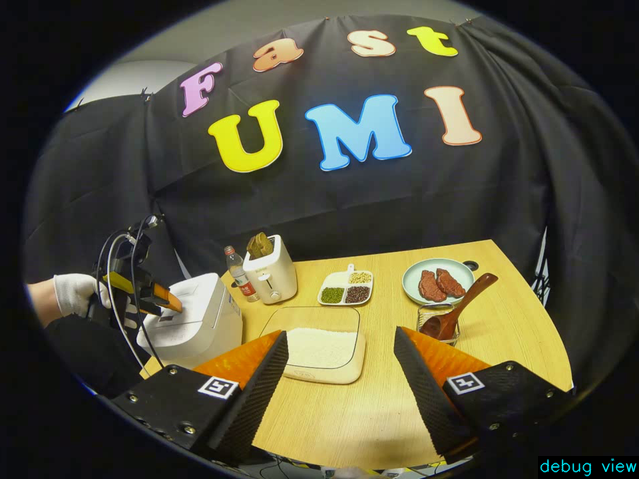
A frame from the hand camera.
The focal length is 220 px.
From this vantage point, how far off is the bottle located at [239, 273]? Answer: 0.620 m.
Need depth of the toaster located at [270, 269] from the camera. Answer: 0.577 m.
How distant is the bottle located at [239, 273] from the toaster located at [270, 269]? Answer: 0.122 m.
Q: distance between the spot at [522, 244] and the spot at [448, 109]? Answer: 0.718 m.
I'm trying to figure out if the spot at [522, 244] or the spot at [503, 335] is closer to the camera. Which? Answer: The spot at [503, 335].
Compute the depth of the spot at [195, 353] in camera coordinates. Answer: 0.314 m.
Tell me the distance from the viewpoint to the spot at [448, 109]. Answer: 0.549 m.
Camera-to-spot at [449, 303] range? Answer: 0.423 m.
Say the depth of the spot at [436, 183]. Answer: 0.685 m.
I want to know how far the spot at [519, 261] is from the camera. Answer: 0.652 m.
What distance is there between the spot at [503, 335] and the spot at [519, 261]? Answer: 0.646 m.
